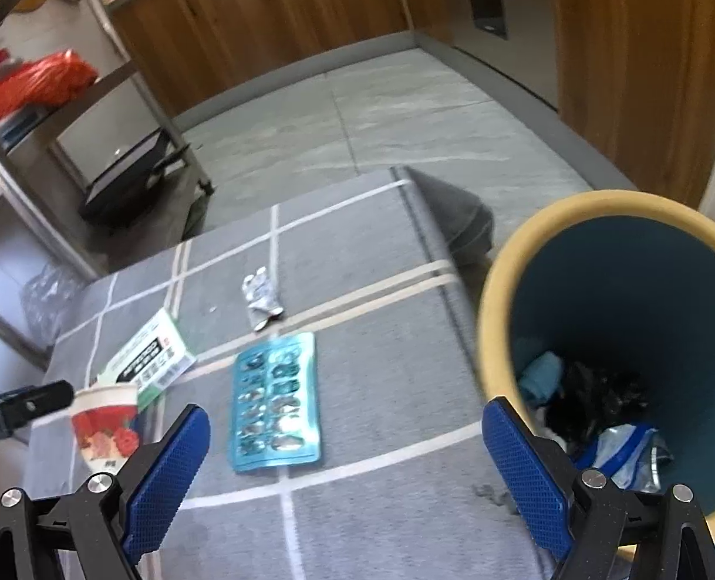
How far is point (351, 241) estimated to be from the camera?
0.319 m

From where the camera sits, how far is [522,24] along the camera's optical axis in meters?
0.544

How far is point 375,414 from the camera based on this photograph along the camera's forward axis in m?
0.217

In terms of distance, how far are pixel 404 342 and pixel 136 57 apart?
5.685 feet

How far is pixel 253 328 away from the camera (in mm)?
289

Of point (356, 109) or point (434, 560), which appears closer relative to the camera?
point (434, 560)

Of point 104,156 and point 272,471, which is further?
point 104,156

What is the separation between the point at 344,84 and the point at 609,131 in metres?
1.065

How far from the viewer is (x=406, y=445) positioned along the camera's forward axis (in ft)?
0.650

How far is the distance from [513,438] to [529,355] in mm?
286

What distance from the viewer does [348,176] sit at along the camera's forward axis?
2.657 feet

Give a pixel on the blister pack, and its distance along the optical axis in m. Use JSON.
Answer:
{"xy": [276, 403], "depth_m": 0.230}

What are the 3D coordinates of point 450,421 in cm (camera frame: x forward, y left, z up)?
(19.9, -5.6, -7.7)

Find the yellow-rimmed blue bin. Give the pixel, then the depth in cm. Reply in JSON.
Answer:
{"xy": [640, 343], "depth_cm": 29.0}

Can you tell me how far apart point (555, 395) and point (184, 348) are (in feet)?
1.225

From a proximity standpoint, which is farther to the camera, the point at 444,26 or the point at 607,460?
the point at 444,26

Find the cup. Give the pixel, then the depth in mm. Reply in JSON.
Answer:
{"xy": [103, 427], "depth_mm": 224}

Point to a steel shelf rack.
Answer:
(24, 154)

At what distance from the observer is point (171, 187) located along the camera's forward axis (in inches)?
32.41

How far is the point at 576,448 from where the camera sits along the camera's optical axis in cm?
30.6

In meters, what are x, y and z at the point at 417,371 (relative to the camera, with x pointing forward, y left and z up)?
(0.227, -0.039, -0.052)
